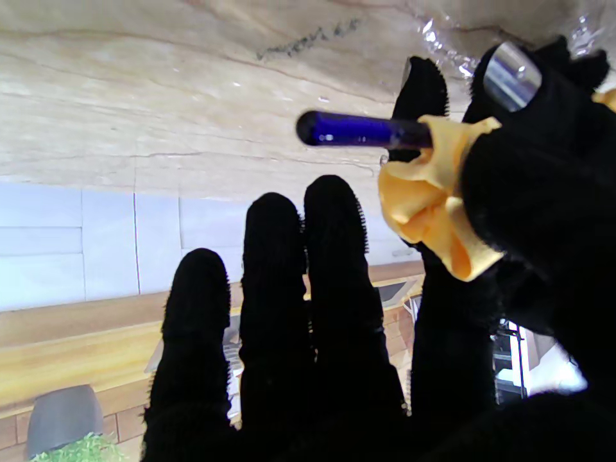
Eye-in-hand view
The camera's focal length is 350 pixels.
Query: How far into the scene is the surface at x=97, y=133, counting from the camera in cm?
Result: 22.7
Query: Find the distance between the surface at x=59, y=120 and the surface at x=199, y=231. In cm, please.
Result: 27.2
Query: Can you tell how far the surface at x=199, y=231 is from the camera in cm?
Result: 47.2
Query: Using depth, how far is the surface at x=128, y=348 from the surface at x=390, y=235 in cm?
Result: 52.7
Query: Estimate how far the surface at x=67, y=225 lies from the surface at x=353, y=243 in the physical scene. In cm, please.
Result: 37.2
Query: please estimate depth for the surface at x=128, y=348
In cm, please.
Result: 39.8
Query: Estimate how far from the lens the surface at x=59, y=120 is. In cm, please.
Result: 20.6
